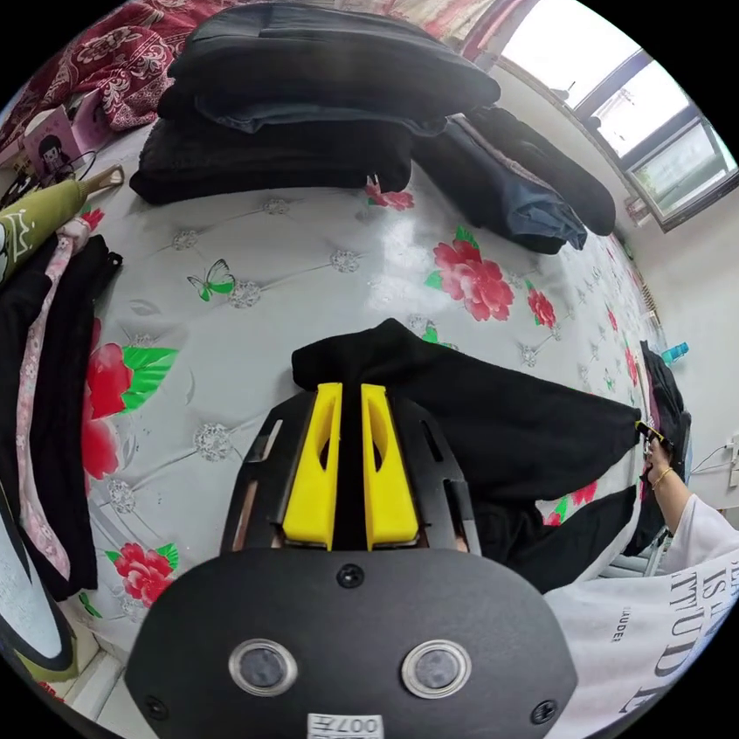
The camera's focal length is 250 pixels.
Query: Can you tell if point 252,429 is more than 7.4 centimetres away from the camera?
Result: Yes.
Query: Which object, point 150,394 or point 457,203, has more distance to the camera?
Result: Point 457,203.
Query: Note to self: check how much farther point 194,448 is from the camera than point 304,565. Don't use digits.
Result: Twelve centimetres.
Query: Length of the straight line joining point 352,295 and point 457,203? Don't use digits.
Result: Twenty-eight centimetres.
